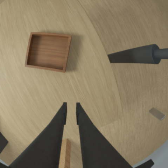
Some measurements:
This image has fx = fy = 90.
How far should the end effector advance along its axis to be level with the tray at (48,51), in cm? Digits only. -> 13.7
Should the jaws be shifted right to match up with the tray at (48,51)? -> No
